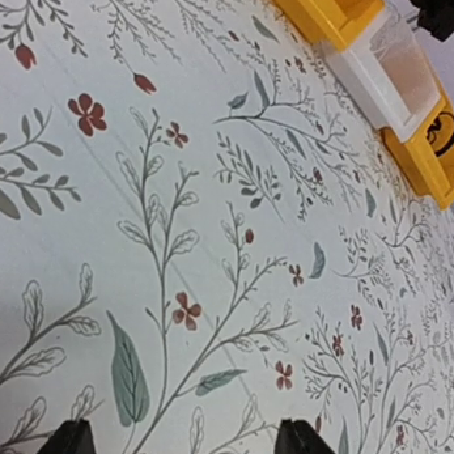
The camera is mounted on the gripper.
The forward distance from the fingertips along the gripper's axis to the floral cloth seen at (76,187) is 7 cm.
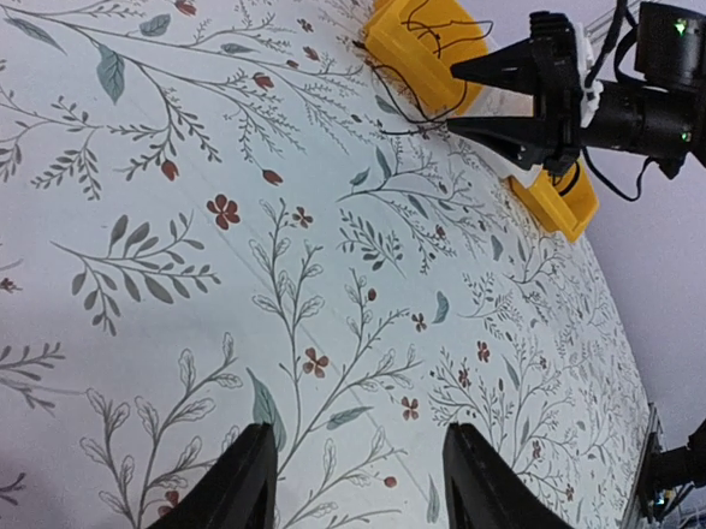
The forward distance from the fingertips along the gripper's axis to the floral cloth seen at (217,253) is 9 cm.
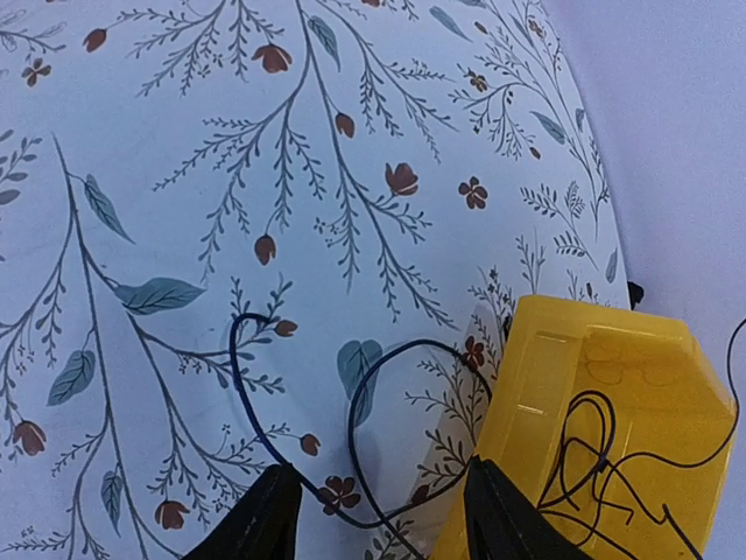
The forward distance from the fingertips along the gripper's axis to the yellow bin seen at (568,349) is 5 cm.
